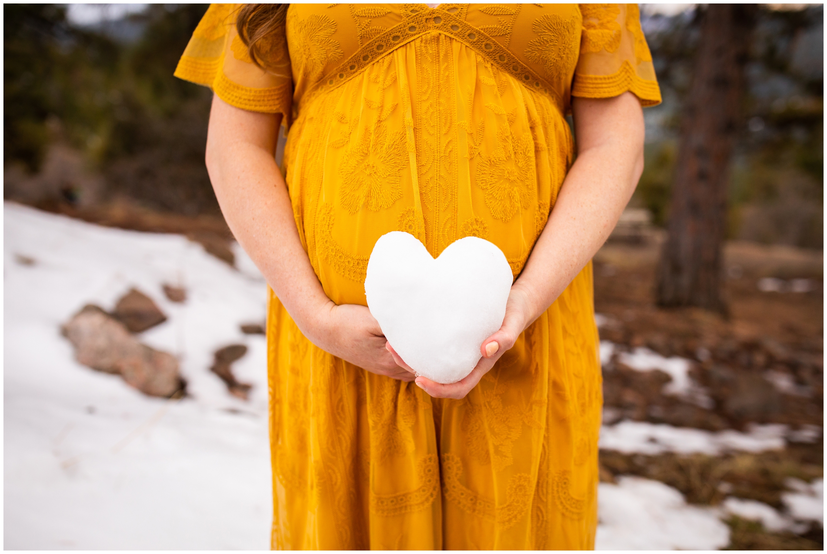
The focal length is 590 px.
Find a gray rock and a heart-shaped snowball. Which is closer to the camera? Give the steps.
Gray rock: pixel (121, 353), depth: about 155.8 cm
Heart-shaped snowball: pixel (437, 300), depth: about 54.4 cm
Depths: 54.4 < 155.8
Answer: heart-shaped snowball
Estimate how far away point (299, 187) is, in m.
0.660
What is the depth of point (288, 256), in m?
0.630
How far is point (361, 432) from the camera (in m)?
0.664
